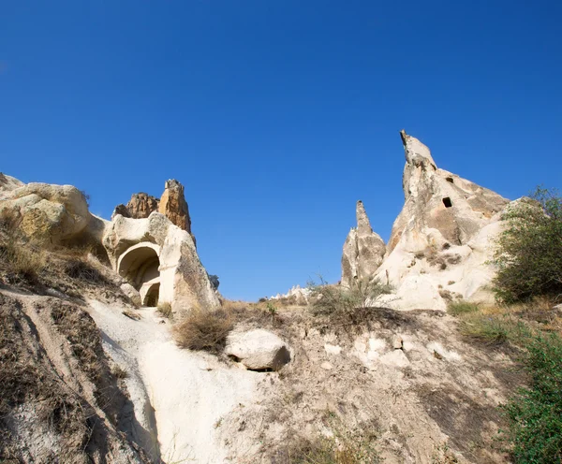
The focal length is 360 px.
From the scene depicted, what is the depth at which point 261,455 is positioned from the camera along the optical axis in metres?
4.49

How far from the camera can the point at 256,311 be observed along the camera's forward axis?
26.4 feet

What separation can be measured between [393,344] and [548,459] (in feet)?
9.71

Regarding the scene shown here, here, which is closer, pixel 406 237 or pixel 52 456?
pixel 52 456

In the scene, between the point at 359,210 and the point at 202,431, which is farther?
the point at 359,210

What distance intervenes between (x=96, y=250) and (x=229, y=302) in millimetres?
4326

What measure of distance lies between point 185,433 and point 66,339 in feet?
6.51

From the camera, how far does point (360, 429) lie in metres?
5.00

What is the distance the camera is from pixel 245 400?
543 cm

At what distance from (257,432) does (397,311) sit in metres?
4.31

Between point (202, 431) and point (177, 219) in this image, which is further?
point (177, 219)

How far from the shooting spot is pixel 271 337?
6582mm

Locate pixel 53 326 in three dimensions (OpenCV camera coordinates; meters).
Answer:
(-2.68, 1.12, 4.20)

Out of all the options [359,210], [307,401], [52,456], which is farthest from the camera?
[359,210]

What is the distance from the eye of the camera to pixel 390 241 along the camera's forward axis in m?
21.2

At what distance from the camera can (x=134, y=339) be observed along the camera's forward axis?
20.7 ft

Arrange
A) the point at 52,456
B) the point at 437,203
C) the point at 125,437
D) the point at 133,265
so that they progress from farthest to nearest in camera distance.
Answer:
the point at 437,203
the point at 133,265
the point at 125,437
the point at 52,456

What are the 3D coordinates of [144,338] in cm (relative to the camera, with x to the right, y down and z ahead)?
(-250, 195, 655)

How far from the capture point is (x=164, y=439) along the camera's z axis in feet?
15.2

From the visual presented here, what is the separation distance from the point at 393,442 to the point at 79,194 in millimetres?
9954

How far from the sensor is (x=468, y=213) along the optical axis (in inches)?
651

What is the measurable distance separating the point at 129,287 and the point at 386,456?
6.85 m

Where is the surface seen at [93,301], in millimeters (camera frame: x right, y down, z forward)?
(-3739, 1389, 7098)
